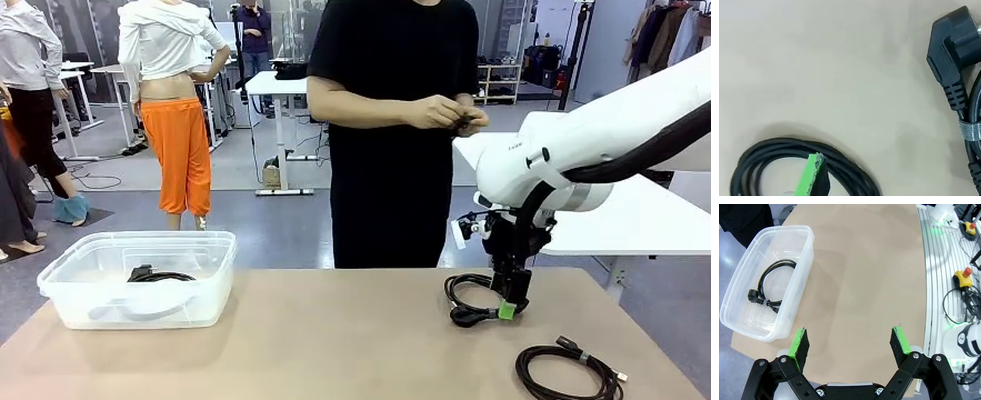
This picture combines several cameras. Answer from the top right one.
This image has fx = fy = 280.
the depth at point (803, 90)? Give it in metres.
0.220 m
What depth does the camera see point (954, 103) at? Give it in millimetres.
173 mm
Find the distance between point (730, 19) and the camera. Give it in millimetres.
214 mm
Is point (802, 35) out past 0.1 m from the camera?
Yes
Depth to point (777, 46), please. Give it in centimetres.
21.3 cm
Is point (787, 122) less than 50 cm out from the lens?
Yes
